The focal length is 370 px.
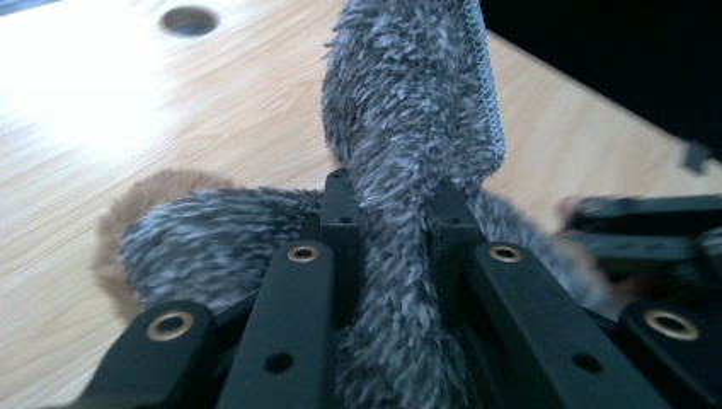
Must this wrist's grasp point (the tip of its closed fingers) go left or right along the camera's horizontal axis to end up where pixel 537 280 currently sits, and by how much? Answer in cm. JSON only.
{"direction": "right", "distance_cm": 2.8}

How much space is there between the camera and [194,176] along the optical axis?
0.813 feet

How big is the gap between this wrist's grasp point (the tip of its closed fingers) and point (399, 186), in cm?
1.6

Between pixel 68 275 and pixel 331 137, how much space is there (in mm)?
182

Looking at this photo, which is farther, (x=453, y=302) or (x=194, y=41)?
(x=194, y=41)

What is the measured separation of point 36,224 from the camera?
21.4 centimetres

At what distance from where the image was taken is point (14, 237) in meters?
0.207

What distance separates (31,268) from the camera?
19.9cm

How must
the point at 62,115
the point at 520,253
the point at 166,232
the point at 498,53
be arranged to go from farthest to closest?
the point at 498,53 > the point at 62,115 > the point at 166,232 > the point at 520,253

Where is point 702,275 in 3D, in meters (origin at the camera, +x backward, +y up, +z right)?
(-0.145, -0.028, 0.135)

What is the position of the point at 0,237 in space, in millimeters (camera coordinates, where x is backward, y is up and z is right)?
(-206, -18, -202)

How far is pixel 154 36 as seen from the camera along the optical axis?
32.3cm

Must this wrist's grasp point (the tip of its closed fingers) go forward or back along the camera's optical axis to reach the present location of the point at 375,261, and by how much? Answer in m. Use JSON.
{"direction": "back", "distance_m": 0.021}

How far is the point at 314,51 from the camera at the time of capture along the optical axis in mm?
351

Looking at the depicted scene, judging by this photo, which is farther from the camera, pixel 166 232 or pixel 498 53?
pixel 498 53

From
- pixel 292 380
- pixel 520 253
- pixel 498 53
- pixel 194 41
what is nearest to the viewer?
pixel 292 380

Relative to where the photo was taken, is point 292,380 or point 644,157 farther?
point 644,157

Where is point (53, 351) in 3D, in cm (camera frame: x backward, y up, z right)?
(-18.0, -7.2, -15.1)

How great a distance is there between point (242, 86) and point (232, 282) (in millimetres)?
253

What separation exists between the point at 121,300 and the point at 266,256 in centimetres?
14.9

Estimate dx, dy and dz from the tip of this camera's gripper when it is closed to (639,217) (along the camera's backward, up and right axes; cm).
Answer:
(-5.2, -1.0, 11.6)

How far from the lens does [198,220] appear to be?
9.9 cm

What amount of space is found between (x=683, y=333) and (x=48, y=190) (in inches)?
11.73

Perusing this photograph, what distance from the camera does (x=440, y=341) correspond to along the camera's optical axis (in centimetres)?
7.9

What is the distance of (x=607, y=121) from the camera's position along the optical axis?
36.8 centimetres

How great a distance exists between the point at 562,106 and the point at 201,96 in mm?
338

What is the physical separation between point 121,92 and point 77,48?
0.066m
